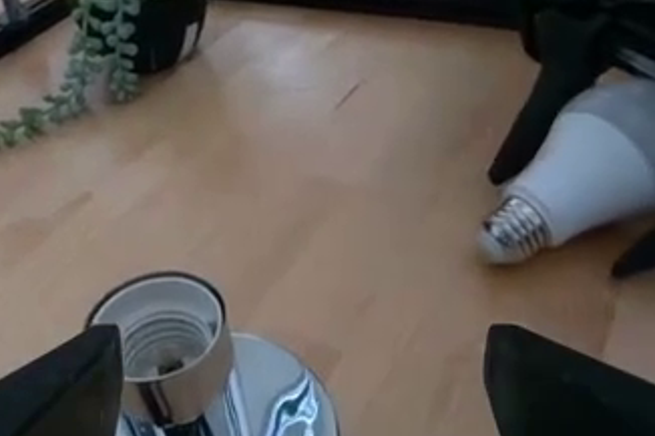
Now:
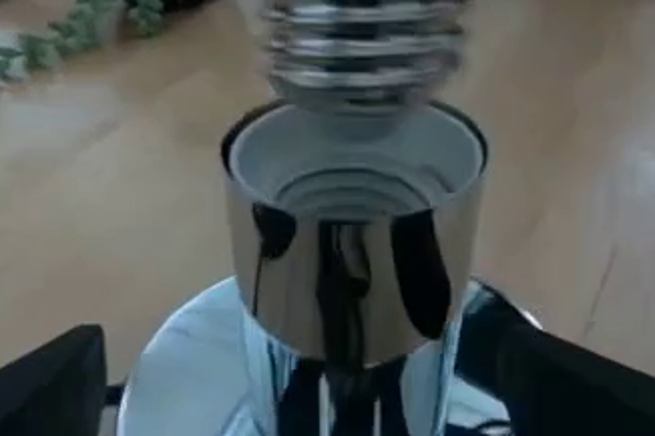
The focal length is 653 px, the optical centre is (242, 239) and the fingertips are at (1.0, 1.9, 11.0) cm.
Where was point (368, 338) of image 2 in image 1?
[172, 403]
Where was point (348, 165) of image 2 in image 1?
[166, 316]
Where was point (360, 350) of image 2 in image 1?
[169, 412]
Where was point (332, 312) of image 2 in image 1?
[146, 393]
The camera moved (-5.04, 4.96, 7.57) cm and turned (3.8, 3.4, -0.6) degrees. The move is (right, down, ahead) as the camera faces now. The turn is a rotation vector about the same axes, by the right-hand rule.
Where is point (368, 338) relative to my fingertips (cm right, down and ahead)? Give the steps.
Match in image 1: (172, 403)
Lens distortion: small
Corrected for the turn = (172, 403) rotated by (-3.8, -3.4, 0.6) degrees = (129, 451)
Shift in x = 129 − 368 = -239 px
Pixels from centre = 129 − 242 = -113 px
Depth = (focal length × move right − pixels from centre × move ahead) ÷ shift = (653 × (-5.04) − (-113) × 7.57) ÷ (-239) = (-3291.12 − (-855.41)) ÷ (-239) = -2435.71 ÷ (-239) = 10.2 cm
Right of the camera = (x − centre x) × depth ÷ focal length = (368 − 242) × 10.2 ÷ 653 = 2.0 cm
Down from the camera = (y − centre y) × depth ÷ focal length = (338 − 239) × 10.2 ÷ 653 = 1.5 cm
Offset = (right, down, depth) − fingertips = (2.0, 1.5, 10.2) − (1.0, 1.9, 11.0) = (1.0, -0.4, -0.8) cm
Between the fingers? yes
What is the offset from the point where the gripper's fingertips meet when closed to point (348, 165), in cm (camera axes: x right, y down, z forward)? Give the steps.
Match in image 1: (166, 316)
Lens distortion: small
Corrected for the turn = (166, 316) rotated by (-3.8, -3.4, 0.6) degrees = (124, 360)
Shift in x = 124 − 348 = -224 px
Pixels from centre = 124 − 242 = -118 px
Depth = (focal length × move right − pixels from centre × move ahead) ÷ shift = (653 × (-5.04) − (-118) × 7.57) ÷ (-224) = (-3291.12 − (-893.26)) ÷ (-224) = -2397.86 ÷ (-224) = 10.7 cm
Right of the camera = (x − centre x) × depth ÷ focal length = (348 − 242) × 10.7 ÷ 653 = 1.7 cm
Down from the camera = (y − centre y) × depth ÷ focal length = (165 − 239) × 10.7 ÷ 653 = -1.2 cm
Offset = (right, down, depth) − fingertips = (1.7, -1.2, 10.7) − (1.0, 1.9, 11.0) = (0.7, -3.1, -0.3) cm
Between the fingers? no
